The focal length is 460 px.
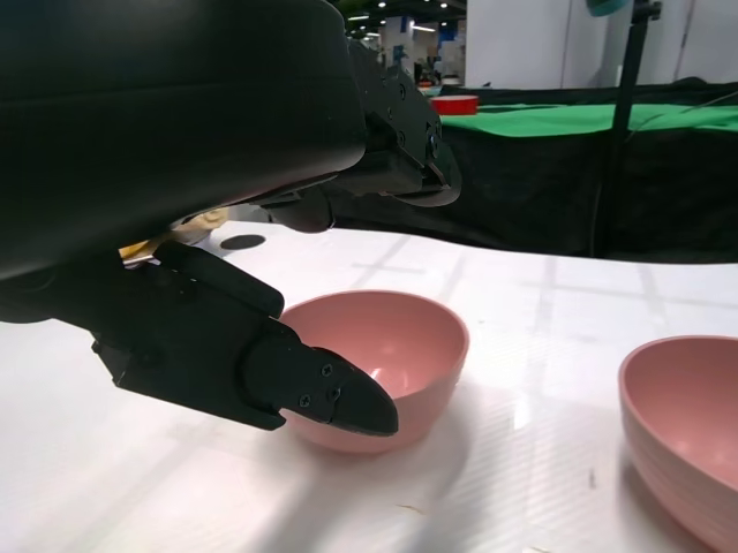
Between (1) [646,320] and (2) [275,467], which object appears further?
(1) [646,320]

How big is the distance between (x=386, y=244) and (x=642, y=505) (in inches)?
15.59

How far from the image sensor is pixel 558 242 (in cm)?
85.9

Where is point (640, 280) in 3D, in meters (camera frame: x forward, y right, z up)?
(0.428, 0.250, -0.004)

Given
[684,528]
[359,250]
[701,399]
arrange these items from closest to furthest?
[684,528] < [701,399] < [359,250]

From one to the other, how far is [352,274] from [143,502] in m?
0.295

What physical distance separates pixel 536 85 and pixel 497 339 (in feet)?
5.906

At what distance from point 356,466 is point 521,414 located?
0.338ft

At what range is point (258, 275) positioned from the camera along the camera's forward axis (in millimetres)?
491

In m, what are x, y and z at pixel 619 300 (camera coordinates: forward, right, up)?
(0.396, 0.213, -0.021)

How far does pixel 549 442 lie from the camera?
24.8 cm

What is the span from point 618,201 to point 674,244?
0.396 feet

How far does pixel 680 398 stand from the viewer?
24.0 centimetres

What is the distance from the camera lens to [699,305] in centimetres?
37.8

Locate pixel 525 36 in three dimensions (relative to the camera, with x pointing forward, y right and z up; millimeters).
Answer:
(1810, 598, 960)

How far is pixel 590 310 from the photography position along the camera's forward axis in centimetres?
38.2

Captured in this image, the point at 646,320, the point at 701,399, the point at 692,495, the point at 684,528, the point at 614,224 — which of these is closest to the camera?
the point at 692,495

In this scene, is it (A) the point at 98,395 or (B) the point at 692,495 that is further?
(A) the point at 98,395

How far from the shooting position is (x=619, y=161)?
2.597 feet

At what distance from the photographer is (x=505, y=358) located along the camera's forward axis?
1.065 ft

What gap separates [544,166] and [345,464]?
73.3 cm

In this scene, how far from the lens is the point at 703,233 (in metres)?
0.769

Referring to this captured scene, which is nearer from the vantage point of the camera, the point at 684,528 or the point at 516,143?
the point at 684,528
